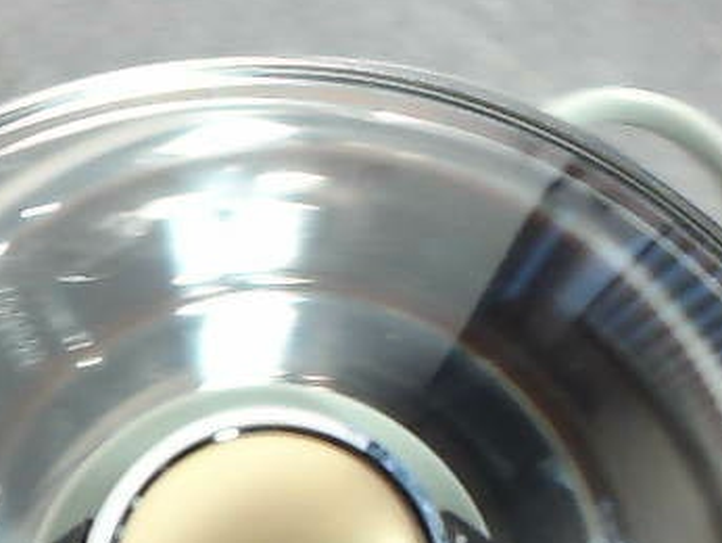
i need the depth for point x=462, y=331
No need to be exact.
about 20 centimetres

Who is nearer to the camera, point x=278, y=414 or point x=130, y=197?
point x=278, y=414

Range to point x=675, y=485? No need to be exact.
about 19 centimetres

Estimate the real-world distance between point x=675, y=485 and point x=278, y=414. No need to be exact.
about 11 centimetres

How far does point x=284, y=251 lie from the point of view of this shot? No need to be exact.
about 19 centimetres

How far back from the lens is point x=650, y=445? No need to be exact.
about 19 centimetres

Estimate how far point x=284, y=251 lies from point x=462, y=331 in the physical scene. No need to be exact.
about 4 centimetres

